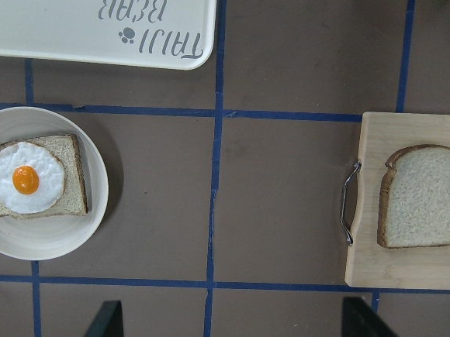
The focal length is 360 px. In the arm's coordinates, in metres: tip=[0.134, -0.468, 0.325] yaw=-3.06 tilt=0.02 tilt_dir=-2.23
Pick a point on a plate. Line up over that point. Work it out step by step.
Plate: at (42, 238)
Spot straight below the gripper: (210, 196)
Error right in the picture ≈ -0.228 m
Error up in the picture ≈ -0.054 m
Picture right, in the arm's axes = (cos(yaw), sin(yaw)) = (cos(-3.06), sin(-3.06)) = (-0.997, -0.082)
Picture up, in the arm's axes = (-sin(yaw), cos(yaw)) = (0.082, -0.997)
Move = error right * picture right + error up * picture up = -0.228 * (-0.997, -0.082) + (-0.054) * (0.082, -0.997) = (0.223, 0.073) m
New position = tip + move = (0.134, -0.468) + (0.223, 0.073) = (0.357, -0.395) m
Length of the move = sqrt(0.223^2 + 0.073^2) = 0.235 m
Already lined up (within 0.02 m)? 0.235 >= 0.02, so no
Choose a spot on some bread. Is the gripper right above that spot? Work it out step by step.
Bread: at (63, 146)
Spot straight below the gripper: (210, 196)
Error right in the picture ≈ -0.186 m
Error up in the picture ≈ 0.071 m
Picture right, in the arm's axes = (cos(yaw), sin(yaw)) = (cos(-3.06), sin(-3.06)) = (-0.997, -0.082)
Picture up, in the arm's axes = (-sin(yaw), cos(yaw)) = (0.082, -0.997)
Move = error right * picture right + error up * picture up = -0.186 * (-0.997, -0.082) + 0.071 * (0.082, -0.997) = (0.191, -0.056) m
New position = tip + move = (0.134, -0.468) + (0.191, -0.056) = (0.325, -0.524) m
Length of the move = sqrt(0.191^2 + (-0.056)^2) = 0.199 m
Lined up (within 0.02 m)? 0.199 >= 0.02, so no
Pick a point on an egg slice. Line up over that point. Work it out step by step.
Egg slice: at (26, 173)
Spot straight below the gripper: (210, 196)
Error right in the picture ≈ -0.229 m
Error up in the picture ≈ 0.038 m
Picture right, in the arm's axes = (cos(yaw), sin(yaw)) = (cos(-3.06), sin(-3.06)) = (-0.997, -0.082)
Picture up, in the arm's axes = (-sin(yaw), cos(yaw)) = (0.082, -0.997)
Move = error right * picture right + error up * picture up = -0.229 * (-0.997, -0.082) + 0.038 * (0.082, -0.997) = (0.231, -0.019) m
New position = tip + move = (0.134, -0.468) + (0.231, -0.019) = (0.365, -0.487) m
Length of the move = sqrt(0.231^2 + (-0.019)^2) = 0.232 m
Already lined up (within 0.02 m)? 0.232 >= 0.02, so no
